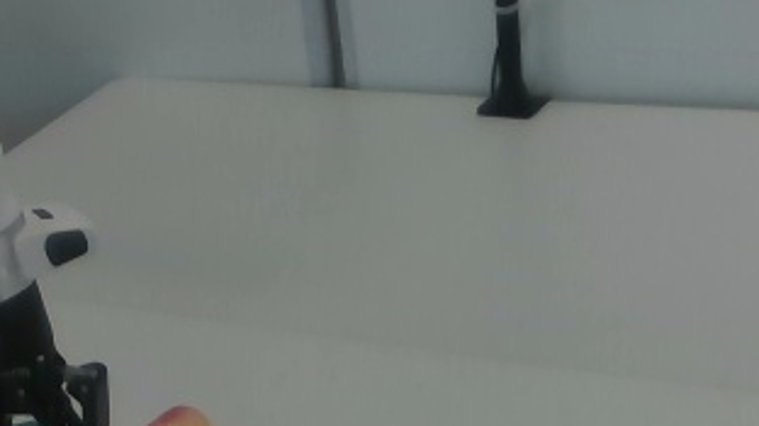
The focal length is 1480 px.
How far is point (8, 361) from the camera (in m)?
1.04
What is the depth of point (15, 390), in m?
1.07
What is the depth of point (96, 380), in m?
1.07
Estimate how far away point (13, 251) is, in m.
1.01
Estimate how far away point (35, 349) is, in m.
1.05
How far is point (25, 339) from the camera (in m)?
1.04
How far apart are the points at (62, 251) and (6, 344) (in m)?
0.08
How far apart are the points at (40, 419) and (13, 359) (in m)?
0.06
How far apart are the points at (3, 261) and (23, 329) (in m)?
0.06
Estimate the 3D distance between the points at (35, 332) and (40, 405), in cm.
5.9
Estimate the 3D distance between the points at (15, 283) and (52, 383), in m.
0.09
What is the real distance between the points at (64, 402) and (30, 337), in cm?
7.6
